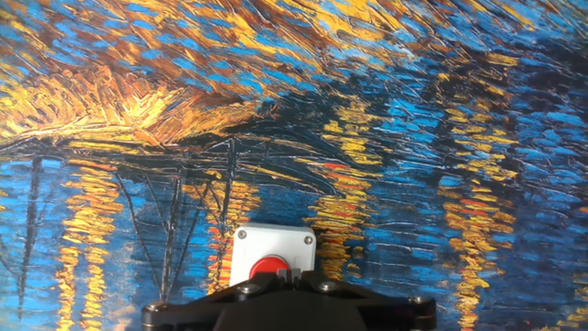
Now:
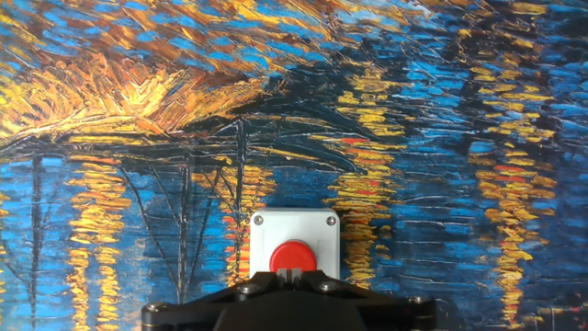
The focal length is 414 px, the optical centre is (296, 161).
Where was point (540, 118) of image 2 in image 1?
[505, 159]
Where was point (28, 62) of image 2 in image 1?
[37, 69]
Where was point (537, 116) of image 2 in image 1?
[503, 157]
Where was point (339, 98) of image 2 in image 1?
[325, 126]
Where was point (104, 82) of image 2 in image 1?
[107, 93]
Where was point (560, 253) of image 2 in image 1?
[514, 283]
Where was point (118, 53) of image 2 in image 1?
[122, 67]
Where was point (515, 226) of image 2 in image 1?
[476, 256]
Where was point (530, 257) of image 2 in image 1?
[487, 285]
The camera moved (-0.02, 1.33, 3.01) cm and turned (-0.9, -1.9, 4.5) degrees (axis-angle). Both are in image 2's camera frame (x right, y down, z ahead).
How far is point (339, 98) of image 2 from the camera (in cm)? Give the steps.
Same point in image 1: (325, 126)
Lens distortion: small
With the camera's turn undone = (325, 126) rotated by (0.9, 1.9, -4.5) degrees = (336, 117)
Shift in y = 117 - 98 = 19 px
Pixels from centre = 117 - 161 = -44 px
Depth = (focal length * move down - pixels from centre * move ahead) / shift = (414 * 1.33 - (-44) * 3.01) / 19 = (550.62 - (-132.44)) / 19 = 683.06 / 19 = 36.0 cm
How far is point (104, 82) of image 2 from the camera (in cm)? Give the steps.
Same point in image 1: (107, 93)
Lens distortion: small
With the camera's turn undone = (107, 93) rotated by (0.9, 1.9, -4.5) degrees = (118, 102)
Shift in y = 102 - 82 = 20 px
Pixels from centre = 102 - 161 = -59 px
Depth = (focal length * move down - pixels from centre * move ahead) / shift = (414 * 1.33 - (-59) * 3.01) / 20 = (550.62 - (-177.59)) / 20 = 728.21 / 20 = 36.4 cm
